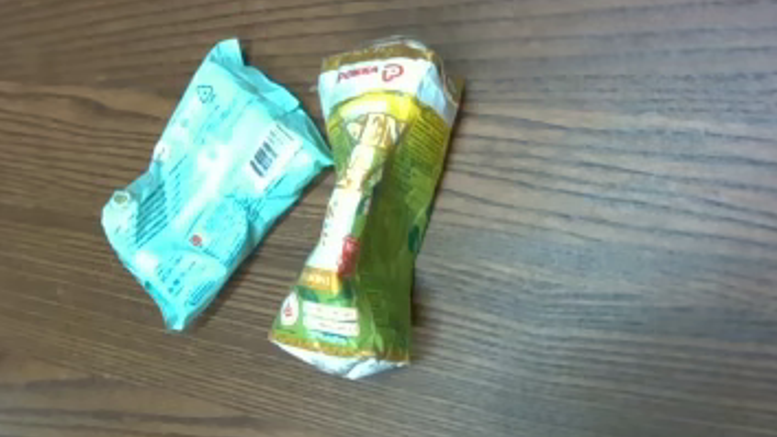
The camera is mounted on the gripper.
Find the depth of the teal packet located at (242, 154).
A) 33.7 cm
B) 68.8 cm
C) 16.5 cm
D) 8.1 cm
A
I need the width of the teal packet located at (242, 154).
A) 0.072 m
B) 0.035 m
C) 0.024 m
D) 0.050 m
A
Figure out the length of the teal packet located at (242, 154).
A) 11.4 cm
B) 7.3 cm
A
